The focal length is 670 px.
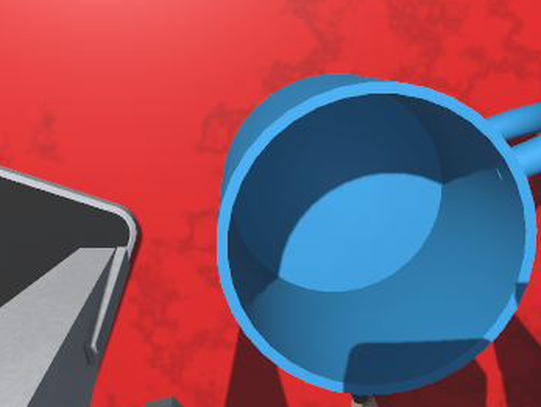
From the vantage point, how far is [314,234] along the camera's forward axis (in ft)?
0.846

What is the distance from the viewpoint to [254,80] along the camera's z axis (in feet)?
0.814

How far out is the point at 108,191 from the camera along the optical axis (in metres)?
0.254

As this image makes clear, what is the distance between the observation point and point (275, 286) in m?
0.246

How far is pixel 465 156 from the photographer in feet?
0.712

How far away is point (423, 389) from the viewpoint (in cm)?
27.8

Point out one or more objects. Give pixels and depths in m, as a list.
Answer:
- mug [382, 226]: 0.259 m

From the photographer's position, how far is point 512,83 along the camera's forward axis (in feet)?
0.831
